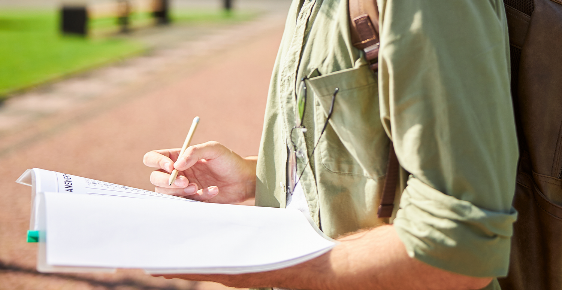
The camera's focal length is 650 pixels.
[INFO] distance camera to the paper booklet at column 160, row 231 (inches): 22.3
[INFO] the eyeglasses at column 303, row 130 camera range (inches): 26.8
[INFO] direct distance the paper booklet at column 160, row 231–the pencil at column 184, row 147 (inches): 9.4
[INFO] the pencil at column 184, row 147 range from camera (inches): 31.2
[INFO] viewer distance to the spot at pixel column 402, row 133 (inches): 21.9
